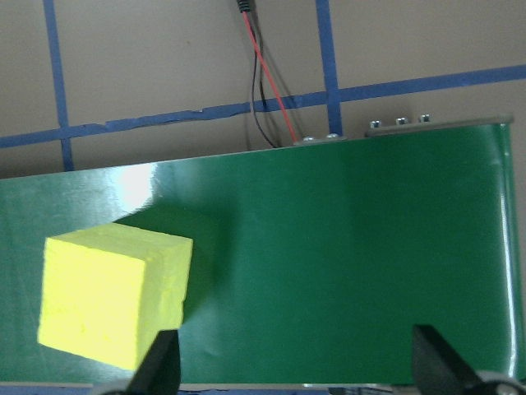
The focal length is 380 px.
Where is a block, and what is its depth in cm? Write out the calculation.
Location: (112, 299)
Edge pixels: (42, 286), (182, 306)
Size in the image = sqrt((182 - 42)**2 + (306 - 286)**2) = 141 px
Real size ~ 8.3 cm
Distance = focal length * real size / size in the image = 380 * 8.3 / 141 = 22.4 cm
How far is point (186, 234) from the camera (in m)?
0.252
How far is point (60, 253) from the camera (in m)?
0.209
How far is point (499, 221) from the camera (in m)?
0.217
